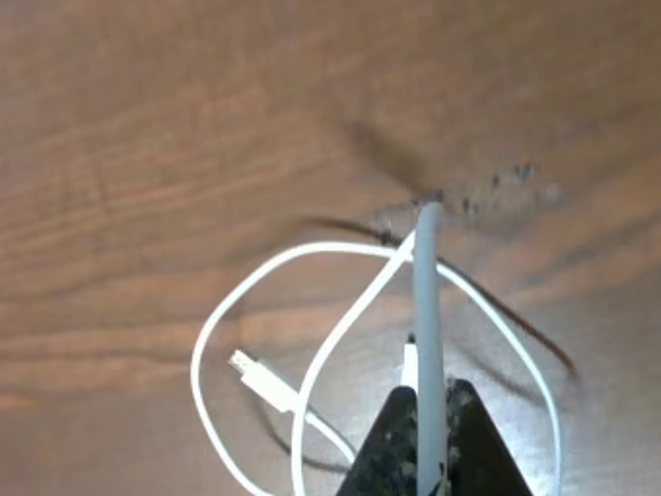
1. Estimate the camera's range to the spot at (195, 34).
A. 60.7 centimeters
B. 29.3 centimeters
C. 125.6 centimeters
B
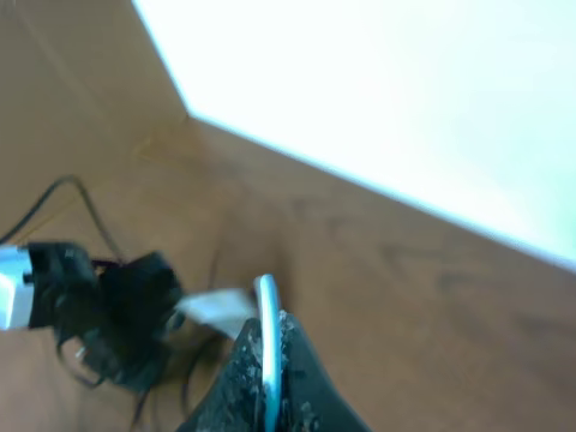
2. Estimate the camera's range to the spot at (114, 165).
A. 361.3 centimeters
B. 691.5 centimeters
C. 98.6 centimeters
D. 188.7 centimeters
C
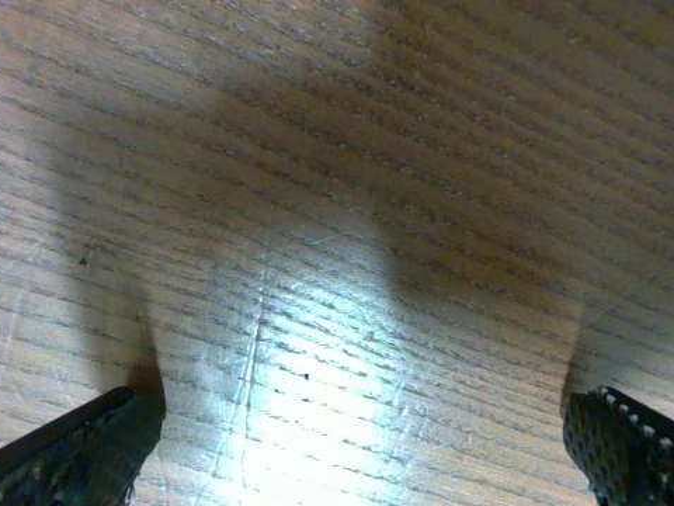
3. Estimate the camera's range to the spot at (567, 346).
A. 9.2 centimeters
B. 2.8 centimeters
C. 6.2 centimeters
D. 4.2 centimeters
A
